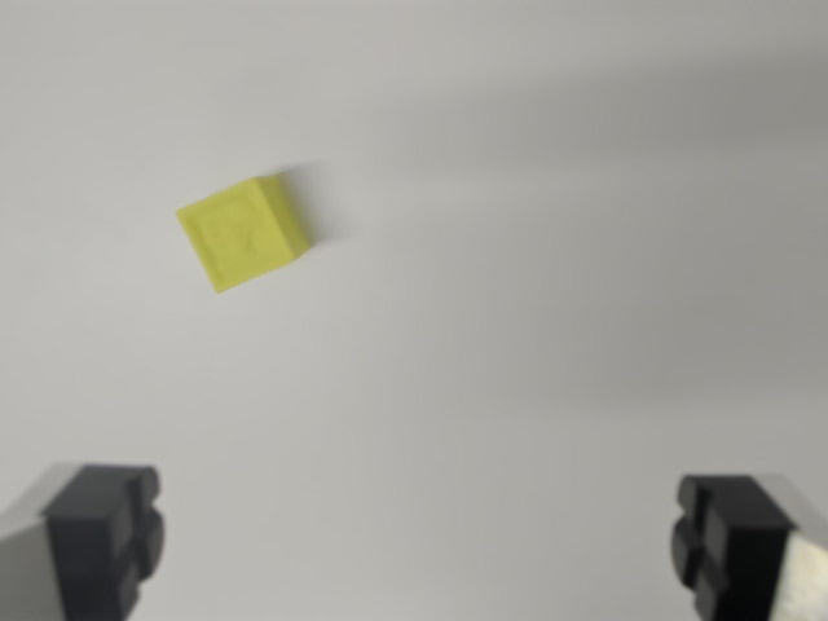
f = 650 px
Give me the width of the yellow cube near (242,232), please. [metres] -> 0.071 metres.
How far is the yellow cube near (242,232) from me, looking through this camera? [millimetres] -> 395 millimetres.
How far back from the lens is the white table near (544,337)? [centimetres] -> 45.4 centimetres.
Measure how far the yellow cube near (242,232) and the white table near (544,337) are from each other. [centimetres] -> 21.2 centimetres.
